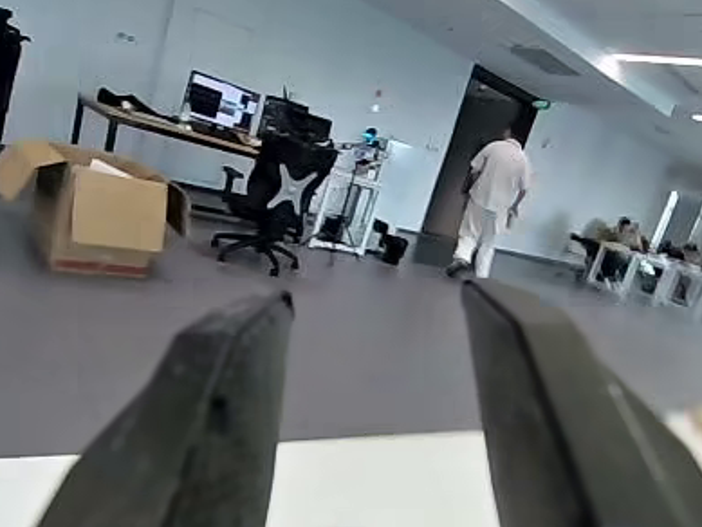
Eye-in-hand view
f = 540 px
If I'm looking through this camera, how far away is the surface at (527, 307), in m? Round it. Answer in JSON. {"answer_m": 0.08}
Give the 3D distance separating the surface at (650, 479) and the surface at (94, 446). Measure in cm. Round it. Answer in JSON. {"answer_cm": 6}
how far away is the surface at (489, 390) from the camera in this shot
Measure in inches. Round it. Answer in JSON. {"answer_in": 3}
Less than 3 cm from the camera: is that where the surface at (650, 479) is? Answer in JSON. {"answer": false}
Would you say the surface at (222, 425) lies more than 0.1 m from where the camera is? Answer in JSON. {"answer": false}
